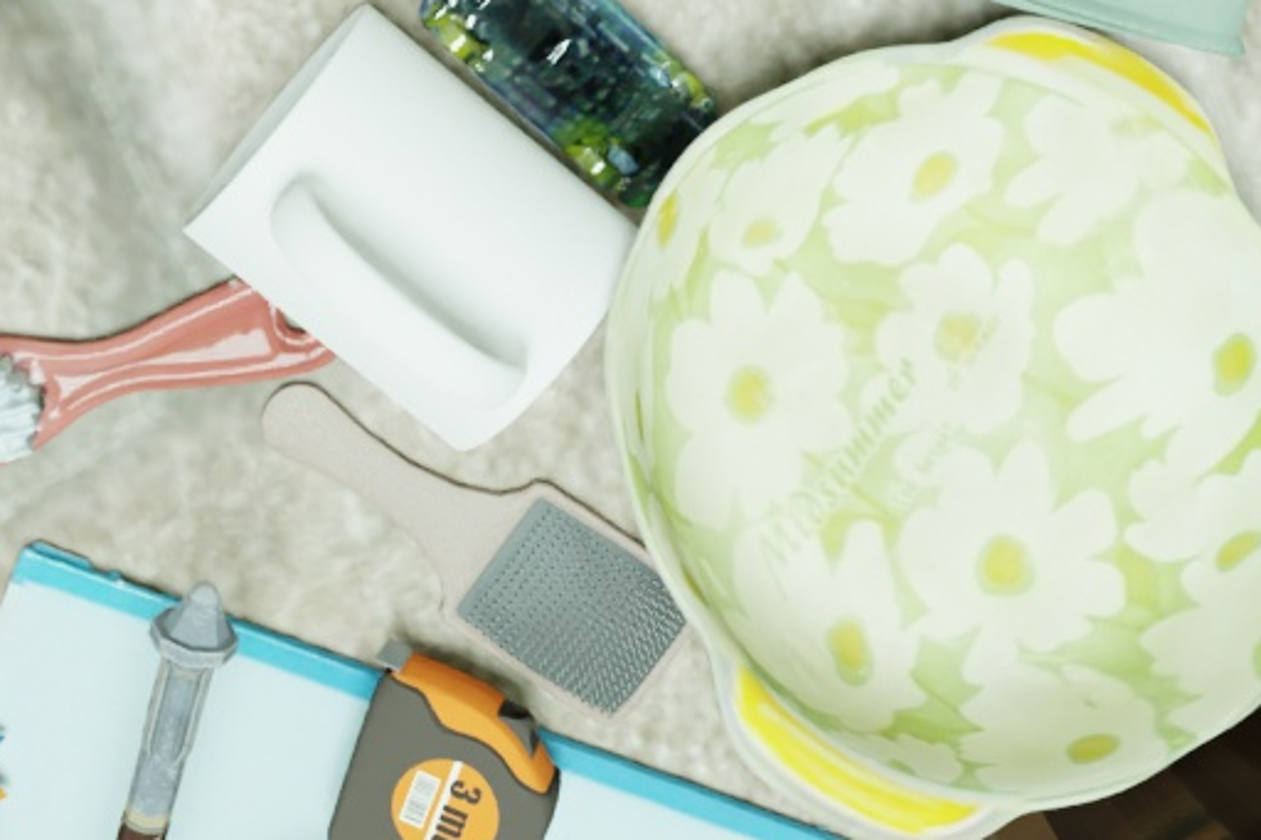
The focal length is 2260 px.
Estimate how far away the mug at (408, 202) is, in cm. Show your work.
Edges: (267, 110), (571, 363)
True span ≈ 9.7 cm
Span in the image = √((571 - 267)² + (363 - 110)²) = 396 px
Distance from the camera = focal length · true span / span in the image = 2260 · 9.7 / 396 = 55.4 cm
